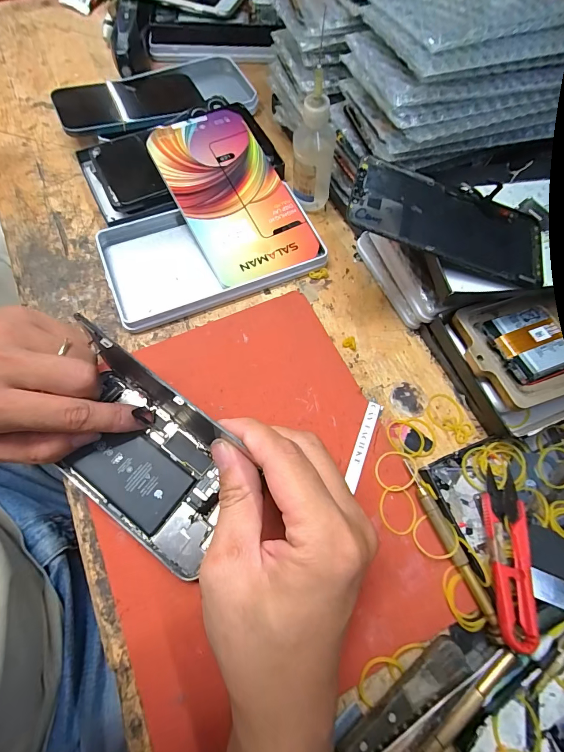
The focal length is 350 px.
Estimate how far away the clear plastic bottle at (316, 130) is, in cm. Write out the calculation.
Edge pixels: (316, 68), (316, 211)
Physical size across the view ≈ 11.7 cm
Size in pixels = 211 - 68 = 143 px
Distance = focal length * physical size / size in pixels = 350 * 11.7 / 143 = 28.6 cm
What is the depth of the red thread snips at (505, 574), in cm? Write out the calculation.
Edge pixels: (490, 470), (518, 654)
Physical size across the view ≈ 11.4 cm
Size in pixels = sqrt((518 - 490)^2 + (654 - 470)^2) = 186 px
Distance = focal length * physical size / size in pixels = 350 * 11.4 / 186 = 21.5 cm
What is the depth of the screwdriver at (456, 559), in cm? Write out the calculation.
Edge pixels: (404, 459), (500, 634)
Physical size across the view ≈ 12.6 cm
Size in pixels = sqrt((500 - 404)^2 + (634 - 459)^2) = 200 px
Distance = focal length * physical size / size in pixels = 350 * 12.6 / 200 = 22.1 cm
